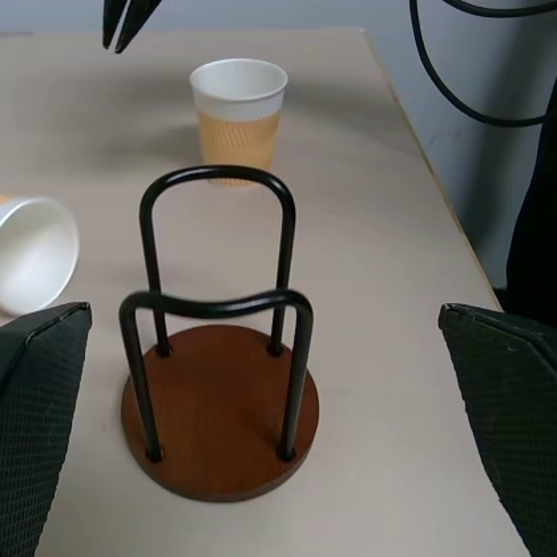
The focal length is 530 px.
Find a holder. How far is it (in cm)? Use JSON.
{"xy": [221, 403], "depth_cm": 26.3}
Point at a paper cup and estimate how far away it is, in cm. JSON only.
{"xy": [25, 254], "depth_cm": 33.4}
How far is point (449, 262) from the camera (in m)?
0.354
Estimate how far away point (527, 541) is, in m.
0.076
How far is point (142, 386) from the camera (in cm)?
20.8
